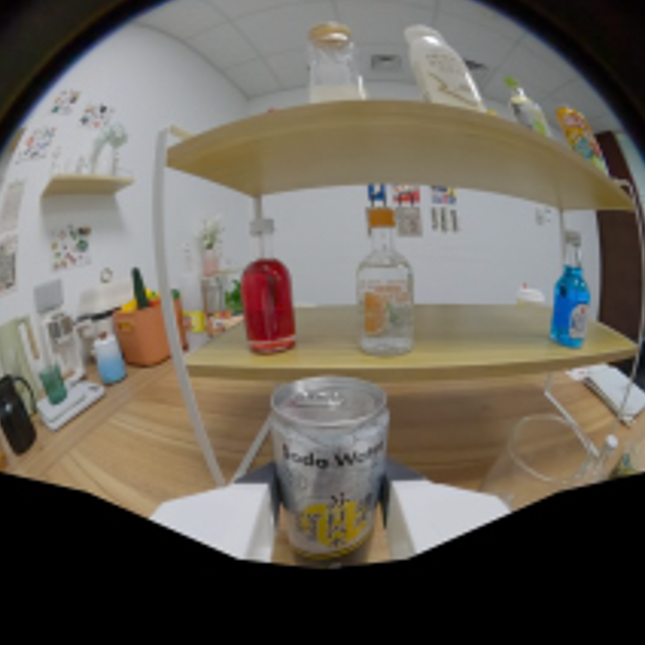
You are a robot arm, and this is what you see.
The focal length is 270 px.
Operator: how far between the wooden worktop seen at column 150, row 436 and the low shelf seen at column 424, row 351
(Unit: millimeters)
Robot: It's about 389 millimeters.
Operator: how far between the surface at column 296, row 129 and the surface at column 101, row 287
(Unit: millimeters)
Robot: It's about 725 millimeters.
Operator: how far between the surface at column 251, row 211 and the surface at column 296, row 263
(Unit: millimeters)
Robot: It's about 616 millimeters.
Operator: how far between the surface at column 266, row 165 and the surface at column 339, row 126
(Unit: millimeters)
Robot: It's about 96 millimeters.
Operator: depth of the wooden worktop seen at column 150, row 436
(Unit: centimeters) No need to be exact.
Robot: I'd estimate 31 centimeters.
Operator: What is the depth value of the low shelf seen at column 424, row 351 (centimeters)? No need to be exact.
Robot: Roughly 18 centimeters from the viewpoint.
